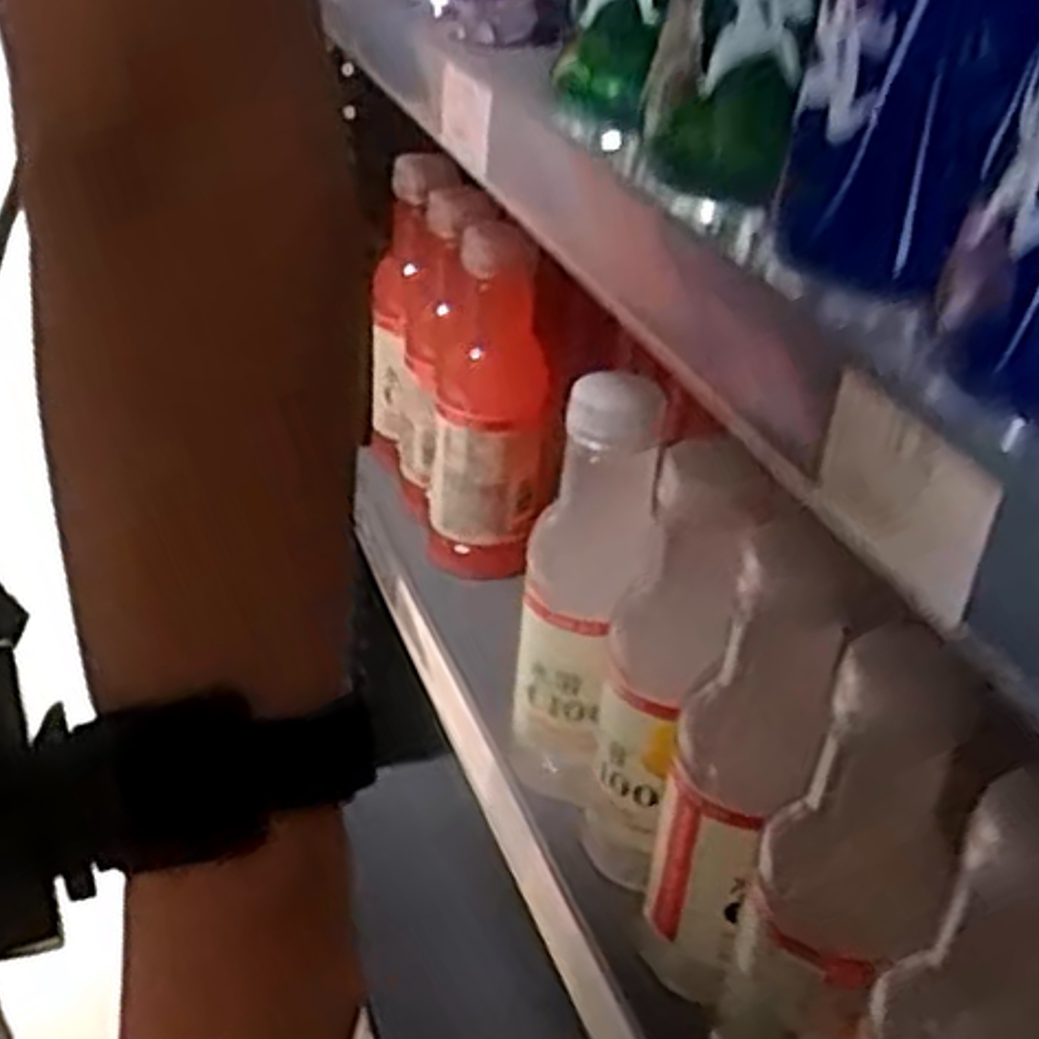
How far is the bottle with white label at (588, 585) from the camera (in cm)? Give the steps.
Endpoints: (642, 375), (531, 780)
Real span ~ 18.1 cm
Span in pixels = sqrt((642 - 531)**2 + (780 - 375)**2) = 420 px
Focal length ~ 1300 px
Depth = focal length * real span / span in pixels = 1300 * 18.1 / 420 = 56.0 cm
